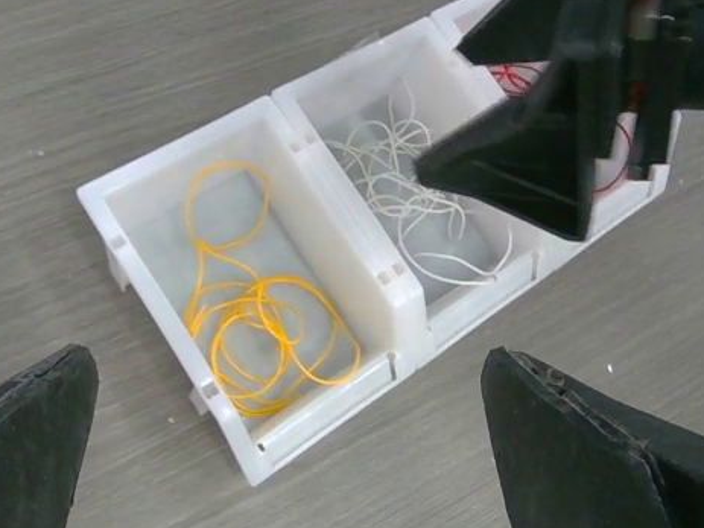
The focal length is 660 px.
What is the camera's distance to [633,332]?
1.615 feet

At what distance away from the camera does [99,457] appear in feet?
1.209

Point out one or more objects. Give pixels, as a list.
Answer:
- yellow-orange cables [260, 323]

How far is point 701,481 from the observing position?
0.239 ft

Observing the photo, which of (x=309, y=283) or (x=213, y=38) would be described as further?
(x=213, y=38)

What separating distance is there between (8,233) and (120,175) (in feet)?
0.346

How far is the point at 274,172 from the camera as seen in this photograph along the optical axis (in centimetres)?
39.1

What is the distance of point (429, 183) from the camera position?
29.6 cm

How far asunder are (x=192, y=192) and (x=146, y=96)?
83mm

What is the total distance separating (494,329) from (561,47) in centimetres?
28.2

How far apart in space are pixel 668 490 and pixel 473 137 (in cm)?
20.4

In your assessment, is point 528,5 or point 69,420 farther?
point 528,5

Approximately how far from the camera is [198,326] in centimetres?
40.0

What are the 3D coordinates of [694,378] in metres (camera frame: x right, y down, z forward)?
(0.251, 0.084, 0.496)

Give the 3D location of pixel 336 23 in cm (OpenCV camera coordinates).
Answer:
(-1.2, -17.9, 49.3)

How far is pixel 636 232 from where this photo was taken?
1.698 ft

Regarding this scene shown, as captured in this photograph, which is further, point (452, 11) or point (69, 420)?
point (452, 11)

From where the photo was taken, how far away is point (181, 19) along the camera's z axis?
458 mm
